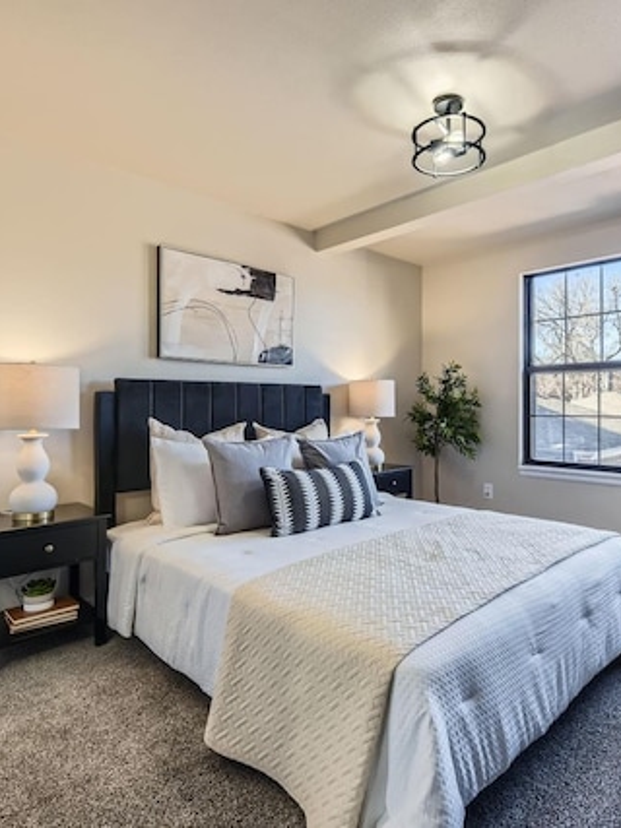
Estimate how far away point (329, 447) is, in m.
2.994
